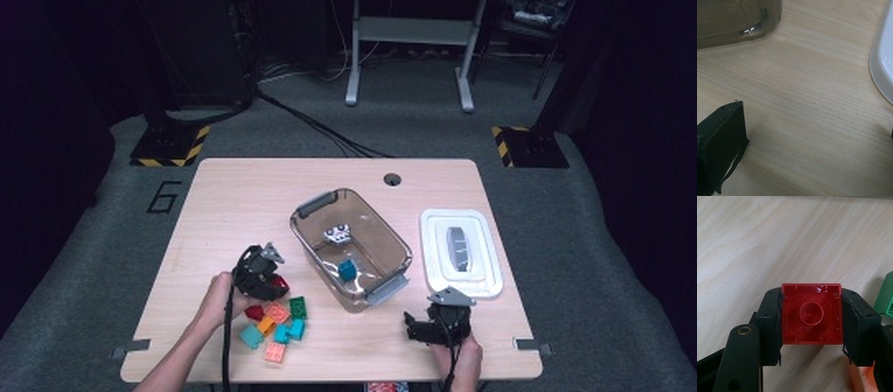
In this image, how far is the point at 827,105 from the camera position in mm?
111

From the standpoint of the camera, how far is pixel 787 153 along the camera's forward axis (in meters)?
0.10

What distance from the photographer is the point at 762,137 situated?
0.10 m

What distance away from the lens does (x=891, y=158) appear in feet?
0.31

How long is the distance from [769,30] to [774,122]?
0.08 metres

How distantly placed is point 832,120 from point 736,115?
5.6cm

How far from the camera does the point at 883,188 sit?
0.288 feet

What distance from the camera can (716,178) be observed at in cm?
6.5

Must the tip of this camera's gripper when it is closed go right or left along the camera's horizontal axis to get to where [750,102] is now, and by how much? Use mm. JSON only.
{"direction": "left", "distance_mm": 43}

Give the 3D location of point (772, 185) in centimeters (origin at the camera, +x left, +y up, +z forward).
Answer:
(1.1, -4.5, 9.2)

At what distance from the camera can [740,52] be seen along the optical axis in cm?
13.5

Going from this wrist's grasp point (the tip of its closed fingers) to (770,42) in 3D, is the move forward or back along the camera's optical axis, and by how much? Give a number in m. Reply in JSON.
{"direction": "forward", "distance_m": 0.027}

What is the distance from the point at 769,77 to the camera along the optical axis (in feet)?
0.41

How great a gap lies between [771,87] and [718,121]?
0.05 metres

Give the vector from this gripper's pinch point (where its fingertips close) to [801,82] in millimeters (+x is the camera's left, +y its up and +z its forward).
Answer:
(10, 17, 8)

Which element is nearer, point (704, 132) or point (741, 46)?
point (704, 132)

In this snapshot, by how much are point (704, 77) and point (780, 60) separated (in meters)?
0.05

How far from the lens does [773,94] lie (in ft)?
0.38

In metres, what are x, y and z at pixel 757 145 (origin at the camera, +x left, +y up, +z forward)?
(0.021, -0.027, 0.102)

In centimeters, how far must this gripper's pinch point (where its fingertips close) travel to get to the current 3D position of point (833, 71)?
3.0

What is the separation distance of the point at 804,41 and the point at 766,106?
0.06m

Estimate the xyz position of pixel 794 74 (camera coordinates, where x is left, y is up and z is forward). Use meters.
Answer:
(0.000, 0.016, 0.123)

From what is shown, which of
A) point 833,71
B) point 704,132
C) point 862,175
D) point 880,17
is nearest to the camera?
point 704,132

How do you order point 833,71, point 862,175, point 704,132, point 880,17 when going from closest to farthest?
point 704,132
point 862,175
point 833,71
point 880,17

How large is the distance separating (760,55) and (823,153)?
8.3cm

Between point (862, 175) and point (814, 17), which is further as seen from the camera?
point (814, 17)

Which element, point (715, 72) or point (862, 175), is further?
point (715, 72)
